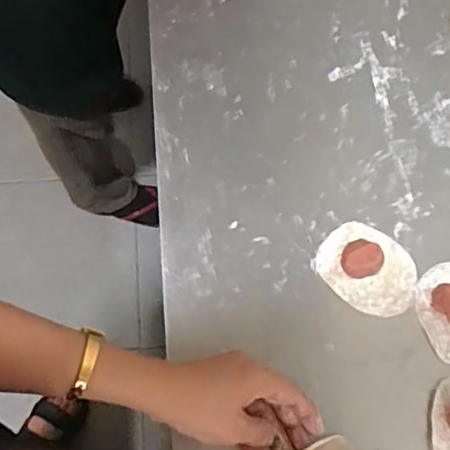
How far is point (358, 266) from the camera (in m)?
0.500
